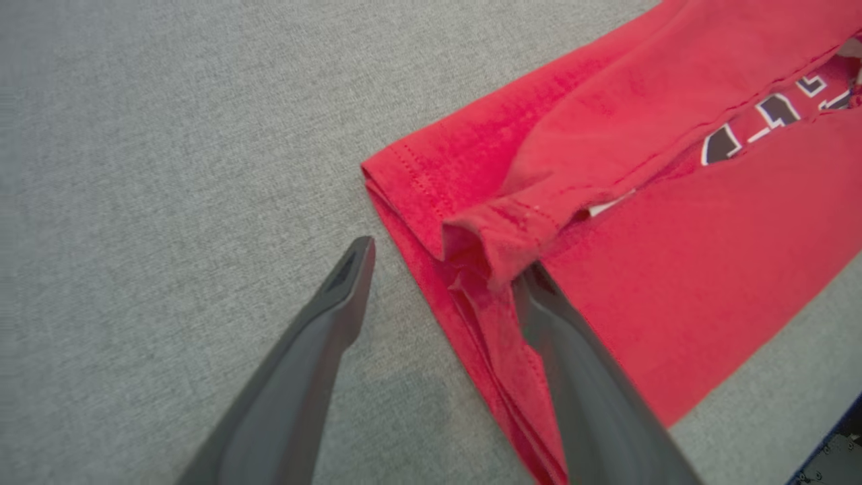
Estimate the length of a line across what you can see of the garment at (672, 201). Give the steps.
Real size: about 14.8 cm
Edge pixels: (585, 45), (755, 351)
Apparent size = sqrt((755 - 585)^2 + (351 - 45)^2) = 350 px
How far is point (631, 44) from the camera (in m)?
0.152
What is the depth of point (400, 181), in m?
0.122
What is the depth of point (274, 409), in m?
0.058
